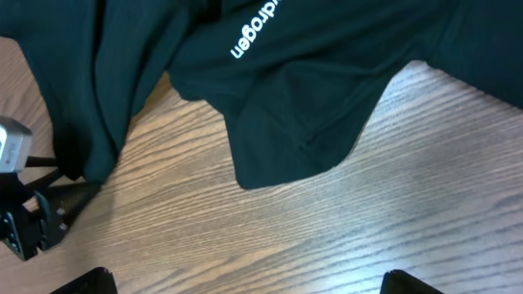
From the viewpoint of this photo, the black garment near (291, 62) is 0.231 m away.
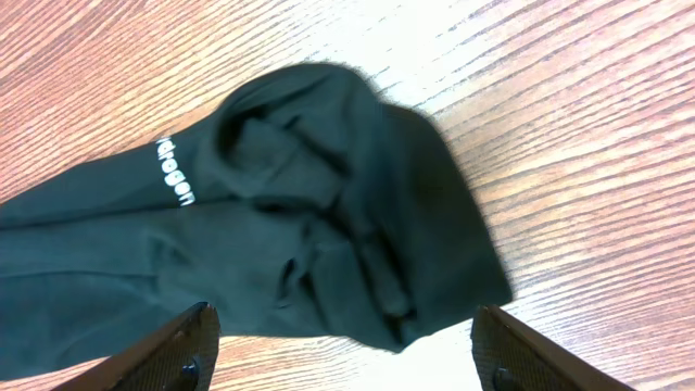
From the viewpoint of this photo, the black garment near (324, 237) is 0.235 m away.
